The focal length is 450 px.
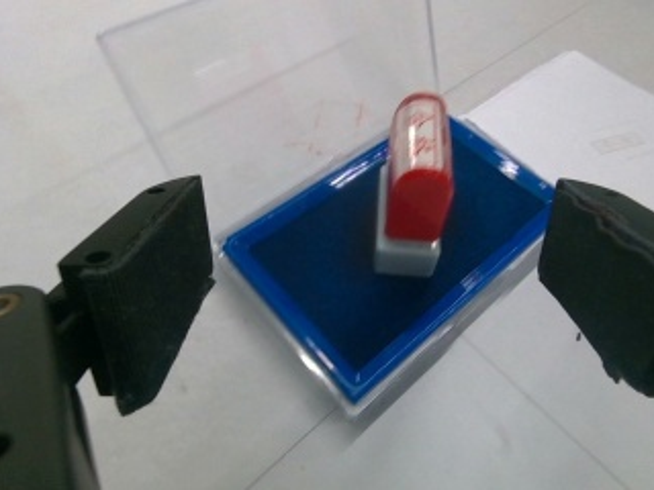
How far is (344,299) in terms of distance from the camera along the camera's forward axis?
169 millimetres

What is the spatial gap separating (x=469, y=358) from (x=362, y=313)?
0.151ft

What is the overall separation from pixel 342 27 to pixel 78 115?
0.171 meters

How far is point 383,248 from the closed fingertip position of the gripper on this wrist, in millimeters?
58

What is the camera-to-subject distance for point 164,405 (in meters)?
0.161

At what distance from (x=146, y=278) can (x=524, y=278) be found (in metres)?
0.161

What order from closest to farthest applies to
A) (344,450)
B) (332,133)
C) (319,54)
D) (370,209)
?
(344,450) < (370,209) < (332,133) < (319,54)

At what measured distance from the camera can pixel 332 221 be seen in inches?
7.46

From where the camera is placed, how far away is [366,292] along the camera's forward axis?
0.171 metres

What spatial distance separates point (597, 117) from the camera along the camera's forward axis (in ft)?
0.796

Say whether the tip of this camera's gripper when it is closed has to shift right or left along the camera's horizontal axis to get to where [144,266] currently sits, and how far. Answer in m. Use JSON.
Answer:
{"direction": "left", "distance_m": 0.042}

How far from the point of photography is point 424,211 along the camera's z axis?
14.8cm

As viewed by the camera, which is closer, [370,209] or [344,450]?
[344,450]

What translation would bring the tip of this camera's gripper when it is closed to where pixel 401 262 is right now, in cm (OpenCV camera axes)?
(1.9, 1.1, 6.0)

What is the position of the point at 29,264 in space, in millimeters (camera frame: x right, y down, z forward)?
(-127, 8, 194)

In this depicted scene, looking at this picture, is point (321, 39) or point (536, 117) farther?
point (321, 39)

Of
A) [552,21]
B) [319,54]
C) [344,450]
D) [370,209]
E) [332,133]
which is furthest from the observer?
[552,21]

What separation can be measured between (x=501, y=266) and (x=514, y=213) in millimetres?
30

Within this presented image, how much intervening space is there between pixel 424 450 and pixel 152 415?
96mm

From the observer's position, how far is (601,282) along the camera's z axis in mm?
83

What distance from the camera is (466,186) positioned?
201mm

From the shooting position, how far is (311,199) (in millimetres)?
195

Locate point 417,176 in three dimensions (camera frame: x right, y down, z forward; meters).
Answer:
(0.028, -0.021, 0.135)

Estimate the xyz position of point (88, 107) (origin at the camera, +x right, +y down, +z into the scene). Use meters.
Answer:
(-0.132, -0.077, 0.252)

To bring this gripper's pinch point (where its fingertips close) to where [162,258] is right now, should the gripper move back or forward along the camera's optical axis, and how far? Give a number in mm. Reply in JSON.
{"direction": "back", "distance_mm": 22}

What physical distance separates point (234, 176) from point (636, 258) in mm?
183
